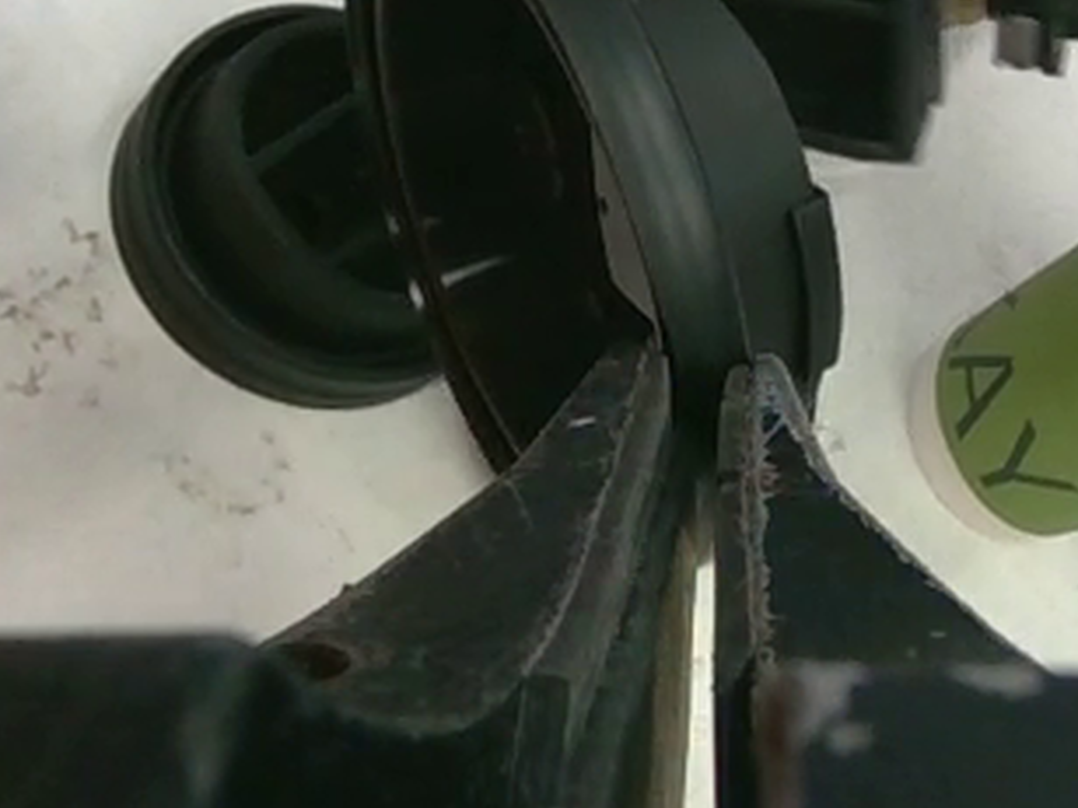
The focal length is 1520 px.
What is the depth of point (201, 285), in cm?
29.9
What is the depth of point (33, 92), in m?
0.313
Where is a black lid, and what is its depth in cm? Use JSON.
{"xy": [253, 236], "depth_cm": 29.5}
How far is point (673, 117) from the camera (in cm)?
14.0
